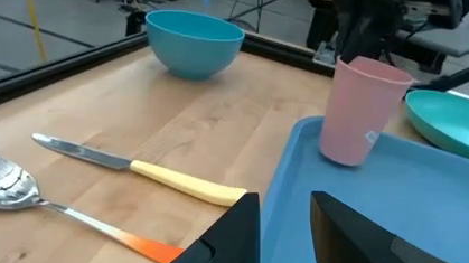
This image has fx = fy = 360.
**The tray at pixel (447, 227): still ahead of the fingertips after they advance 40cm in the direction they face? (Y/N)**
N

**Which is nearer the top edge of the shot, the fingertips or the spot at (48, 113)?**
the spot at (48, 113)

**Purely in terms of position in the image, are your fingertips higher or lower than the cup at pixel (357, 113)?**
lower

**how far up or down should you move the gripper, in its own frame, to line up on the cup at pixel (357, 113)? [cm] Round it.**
down by 5

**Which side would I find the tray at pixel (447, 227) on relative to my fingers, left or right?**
right

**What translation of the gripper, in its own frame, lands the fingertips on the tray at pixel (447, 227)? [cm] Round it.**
right by 19, then down by 16, then forward by 22

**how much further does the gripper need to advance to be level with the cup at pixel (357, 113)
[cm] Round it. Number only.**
27

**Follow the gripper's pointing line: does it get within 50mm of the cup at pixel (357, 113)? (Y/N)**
N

